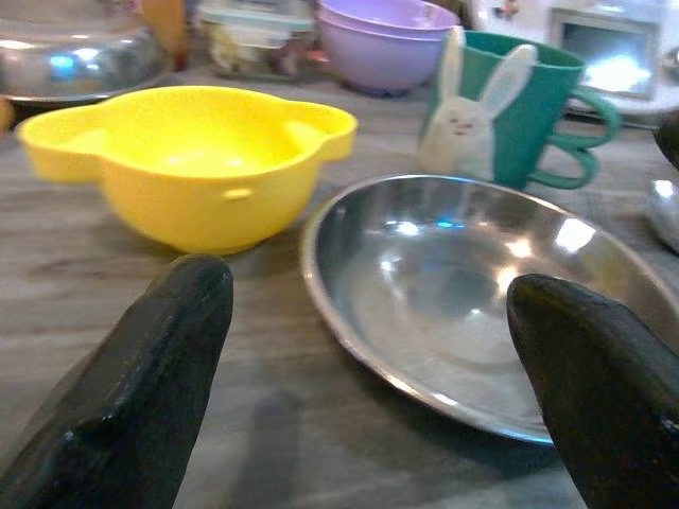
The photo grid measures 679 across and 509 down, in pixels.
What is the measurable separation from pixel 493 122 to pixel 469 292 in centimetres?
9.5

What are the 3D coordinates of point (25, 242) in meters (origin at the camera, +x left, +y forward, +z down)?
(0.152, 0.205, -0.005)

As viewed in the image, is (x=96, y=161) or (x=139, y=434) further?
(x=96, y=161)

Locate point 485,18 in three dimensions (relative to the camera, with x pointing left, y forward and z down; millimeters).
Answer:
(-147, 452, -244)

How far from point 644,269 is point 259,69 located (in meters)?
0.369

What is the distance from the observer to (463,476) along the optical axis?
0.467 feet

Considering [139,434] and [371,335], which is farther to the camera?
[371,335]

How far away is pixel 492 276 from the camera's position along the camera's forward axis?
218mm

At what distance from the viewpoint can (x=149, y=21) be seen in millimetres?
393

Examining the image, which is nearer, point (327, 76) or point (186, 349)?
point (186, 349)

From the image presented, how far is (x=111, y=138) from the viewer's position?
0.660ft

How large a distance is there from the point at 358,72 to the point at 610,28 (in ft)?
0.904

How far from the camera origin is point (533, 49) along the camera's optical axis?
0.695ft

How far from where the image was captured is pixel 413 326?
188 millimetres

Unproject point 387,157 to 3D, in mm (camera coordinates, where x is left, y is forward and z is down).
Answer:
(-32, 323, -71)

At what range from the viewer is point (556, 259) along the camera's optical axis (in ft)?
0.723

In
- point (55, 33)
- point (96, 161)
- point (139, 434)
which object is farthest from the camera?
point (55, 33)

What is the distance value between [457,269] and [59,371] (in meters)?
0.175

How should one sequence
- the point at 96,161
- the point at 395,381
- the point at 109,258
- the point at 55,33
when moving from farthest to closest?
the point at 55,33, the point at 109,258, the point at 96,161, the point at 395,381

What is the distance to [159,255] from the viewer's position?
20.7 cm

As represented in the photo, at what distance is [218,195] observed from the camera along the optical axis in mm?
166

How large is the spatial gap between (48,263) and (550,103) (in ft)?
0.850

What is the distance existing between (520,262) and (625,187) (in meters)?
0.179
